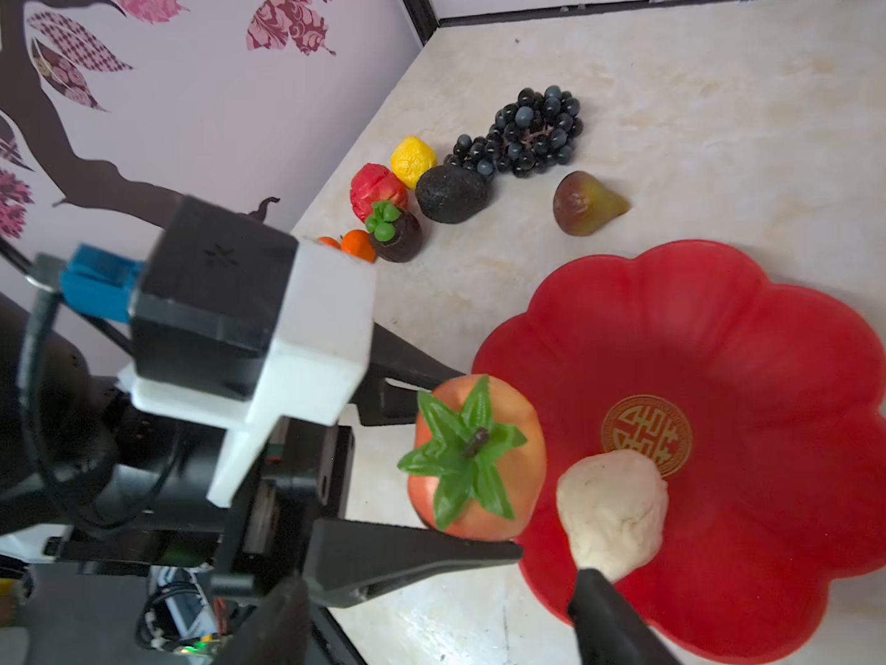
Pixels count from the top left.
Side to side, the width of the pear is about 0.067 m.
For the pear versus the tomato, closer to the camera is the tomato.
